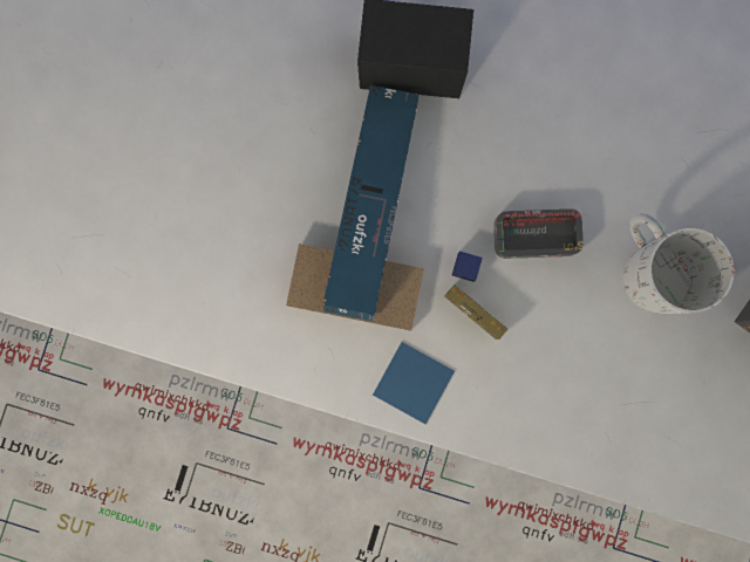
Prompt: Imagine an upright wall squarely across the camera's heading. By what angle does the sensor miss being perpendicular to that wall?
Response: 4 deg

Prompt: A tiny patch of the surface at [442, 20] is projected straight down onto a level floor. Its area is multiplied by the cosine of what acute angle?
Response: 0 deg

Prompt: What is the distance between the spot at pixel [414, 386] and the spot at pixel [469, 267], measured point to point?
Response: 144 mm

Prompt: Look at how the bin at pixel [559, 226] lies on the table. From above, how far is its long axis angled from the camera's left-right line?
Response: 2 deg

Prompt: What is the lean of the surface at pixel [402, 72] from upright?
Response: 0 deg

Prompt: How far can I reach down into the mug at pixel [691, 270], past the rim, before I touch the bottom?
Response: 108 mm

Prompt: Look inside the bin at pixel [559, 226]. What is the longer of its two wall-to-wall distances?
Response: 79 mm

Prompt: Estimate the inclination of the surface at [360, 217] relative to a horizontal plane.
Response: 8 deg

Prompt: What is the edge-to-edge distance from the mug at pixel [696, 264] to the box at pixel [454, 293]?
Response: 138 mm

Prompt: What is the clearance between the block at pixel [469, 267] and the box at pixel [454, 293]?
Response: 11 mm

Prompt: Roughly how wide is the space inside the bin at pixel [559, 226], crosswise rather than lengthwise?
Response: 36 mm

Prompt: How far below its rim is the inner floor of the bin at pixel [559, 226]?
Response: 16 mm

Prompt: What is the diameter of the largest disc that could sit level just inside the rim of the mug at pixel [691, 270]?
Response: 79 mm

